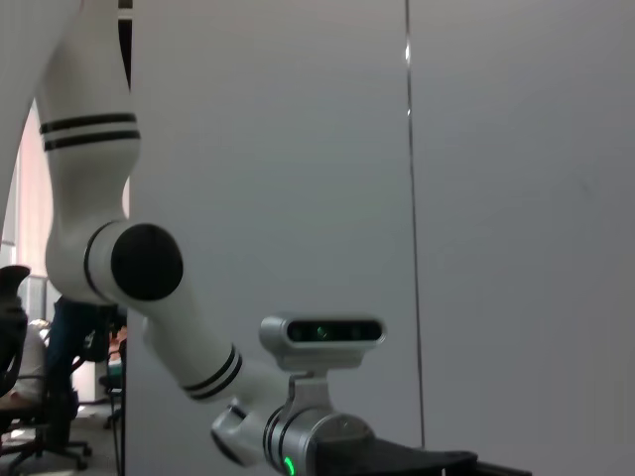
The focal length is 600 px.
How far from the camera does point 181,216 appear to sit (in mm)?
847

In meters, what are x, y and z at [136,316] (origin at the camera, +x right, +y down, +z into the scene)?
(-0.260, 0.107, 0.835)

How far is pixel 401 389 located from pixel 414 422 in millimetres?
48

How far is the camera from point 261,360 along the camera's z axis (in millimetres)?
831

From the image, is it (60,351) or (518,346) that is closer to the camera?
(518,346)

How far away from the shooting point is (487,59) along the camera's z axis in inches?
34.20

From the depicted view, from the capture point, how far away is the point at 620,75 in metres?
0.863

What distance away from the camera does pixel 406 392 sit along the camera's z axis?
0.823 meters

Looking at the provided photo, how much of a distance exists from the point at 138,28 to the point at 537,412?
768 millimetres

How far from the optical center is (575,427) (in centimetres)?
81.4

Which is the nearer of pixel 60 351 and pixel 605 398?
pixel 605 398

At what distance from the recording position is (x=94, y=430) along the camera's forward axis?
4.301 m

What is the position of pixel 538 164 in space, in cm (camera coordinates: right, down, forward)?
(30.0, -10.6, 84.9)

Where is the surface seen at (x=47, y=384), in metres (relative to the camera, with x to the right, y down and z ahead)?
(-1.670, 0.874, 3.656)

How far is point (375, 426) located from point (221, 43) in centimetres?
58.0

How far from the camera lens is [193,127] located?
85.7 cm

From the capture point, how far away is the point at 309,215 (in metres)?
0.845

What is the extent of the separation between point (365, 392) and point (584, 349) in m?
0.302

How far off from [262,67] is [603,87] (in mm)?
486

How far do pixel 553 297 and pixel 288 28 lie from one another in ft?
1.743

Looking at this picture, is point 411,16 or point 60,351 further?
point 60,351
